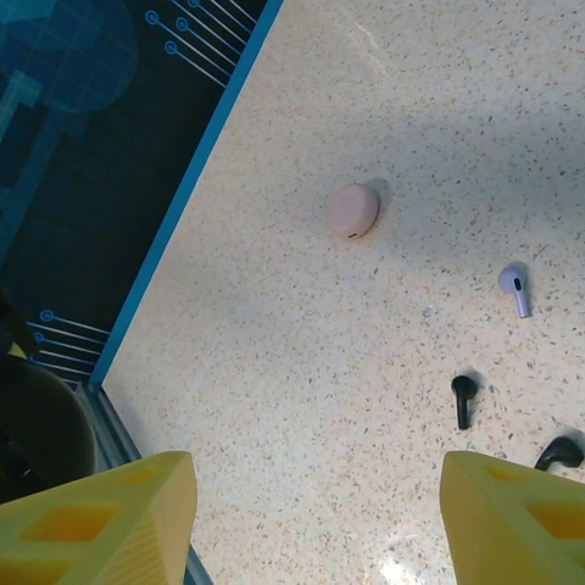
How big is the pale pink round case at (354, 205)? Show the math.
Real size ≈ 4.6 cm
Endpoints: (354, 184), (354, 237)
Size in the image = 237 - 184 = 53 px
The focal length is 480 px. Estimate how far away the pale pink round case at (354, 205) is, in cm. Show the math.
Distance from the camera = focal length * real size / size in the image = 480 * 4.6 / 53 = 41.7 cm
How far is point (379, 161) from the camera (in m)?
0.424
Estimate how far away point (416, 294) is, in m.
0.351
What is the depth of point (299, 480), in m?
0.371
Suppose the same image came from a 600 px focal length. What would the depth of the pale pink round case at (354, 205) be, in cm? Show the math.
Distance from the camera = focal length * real size / size in the image = 600 * 4.6 / 53 = 52.1 cm
